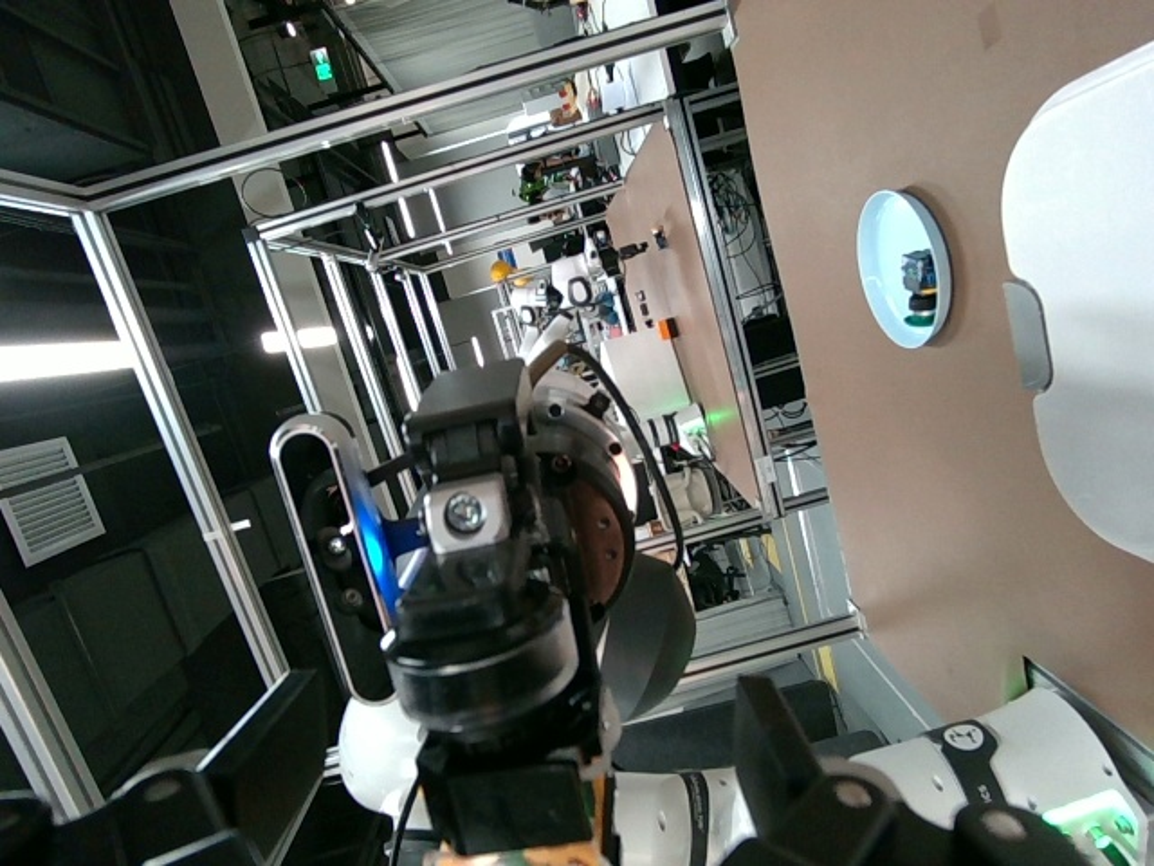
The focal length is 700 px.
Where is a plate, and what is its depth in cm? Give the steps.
Position in the image: (898, 235)
Edges: (896, 192), (913, 346)
Span in the image = sqrt((913 - 896)**2 + (346 - 192)**2) = 155 px
Actual span ~ 17.4 cm
Distance = focal length * actual span / span in the image = 700 * 17.4 / 155 = 78.6 cm
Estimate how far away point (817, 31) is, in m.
0.87
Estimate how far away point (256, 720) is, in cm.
12.5
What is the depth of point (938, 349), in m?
0.80
